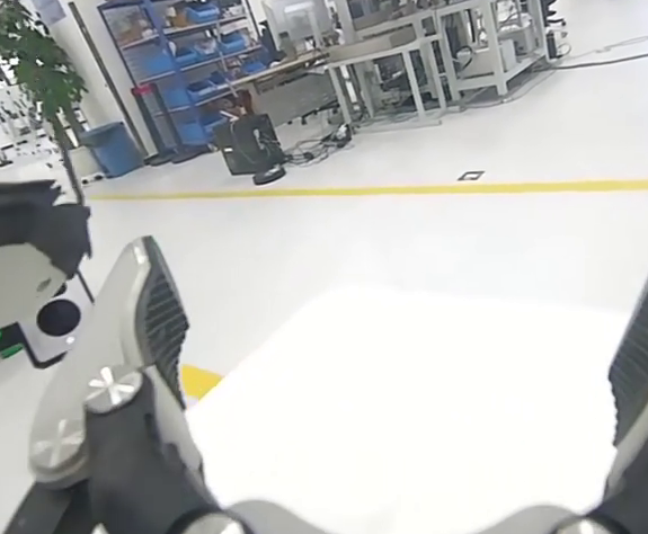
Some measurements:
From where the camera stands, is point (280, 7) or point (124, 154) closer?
point (280, 7)
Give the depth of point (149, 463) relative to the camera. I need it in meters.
0.08 meters
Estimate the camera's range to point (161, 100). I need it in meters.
4.64 meters
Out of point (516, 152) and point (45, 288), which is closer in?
point (45, 288)
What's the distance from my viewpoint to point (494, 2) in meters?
3.45 meters
